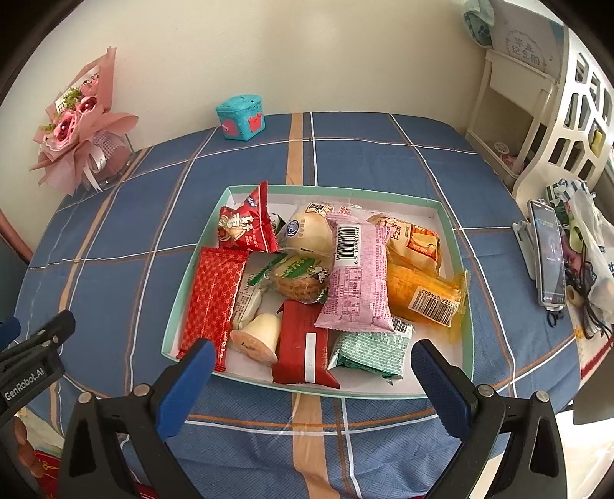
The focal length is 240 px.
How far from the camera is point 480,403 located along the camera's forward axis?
5.4cm

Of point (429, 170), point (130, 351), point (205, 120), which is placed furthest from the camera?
point (205, 120)

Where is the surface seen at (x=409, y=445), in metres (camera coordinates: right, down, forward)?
(0.086, 0.154, 0.152)

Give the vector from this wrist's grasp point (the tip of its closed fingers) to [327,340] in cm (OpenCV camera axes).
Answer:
(1.3, 2.4, 6.9)

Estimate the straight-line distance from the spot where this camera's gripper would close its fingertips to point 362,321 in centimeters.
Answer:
5.9

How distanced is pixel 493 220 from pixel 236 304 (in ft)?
1.285

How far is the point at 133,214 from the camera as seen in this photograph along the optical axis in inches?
13.06

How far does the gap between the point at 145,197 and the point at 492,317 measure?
579 mm

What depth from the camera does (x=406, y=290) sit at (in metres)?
0.193

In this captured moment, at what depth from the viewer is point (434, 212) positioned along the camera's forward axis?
0.280 m

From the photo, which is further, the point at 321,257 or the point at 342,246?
the point at 321,257

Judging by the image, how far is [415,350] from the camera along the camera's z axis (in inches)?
3.80

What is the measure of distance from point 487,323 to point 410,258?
0.129 m

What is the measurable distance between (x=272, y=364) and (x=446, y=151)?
0.502m

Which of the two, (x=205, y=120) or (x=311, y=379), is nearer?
(x=311, y=379)

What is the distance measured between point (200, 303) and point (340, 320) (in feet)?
0.441

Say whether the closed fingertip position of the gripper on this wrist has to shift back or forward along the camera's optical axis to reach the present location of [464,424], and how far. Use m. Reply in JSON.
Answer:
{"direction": "back", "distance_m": 0.077}

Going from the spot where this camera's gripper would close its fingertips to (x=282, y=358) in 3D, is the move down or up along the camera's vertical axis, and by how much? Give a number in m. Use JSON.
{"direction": "down", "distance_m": 0.036}

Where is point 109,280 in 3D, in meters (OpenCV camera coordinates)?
(-0.309, 0.015, 0.264)

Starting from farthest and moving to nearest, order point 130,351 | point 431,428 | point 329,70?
point 329,70 → point 130,351 → point 431,428

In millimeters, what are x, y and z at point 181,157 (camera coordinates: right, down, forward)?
(-278, -242, 409)

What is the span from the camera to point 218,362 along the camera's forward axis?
0.193 metres

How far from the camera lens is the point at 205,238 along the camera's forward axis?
0.259 meters

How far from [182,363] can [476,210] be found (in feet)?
1.349

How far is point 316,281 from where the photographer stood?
20.1cm

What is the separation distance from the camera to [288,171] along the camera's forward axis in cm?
35.1

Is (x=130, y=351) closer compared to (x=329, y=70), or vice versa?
(x=130, y=351)
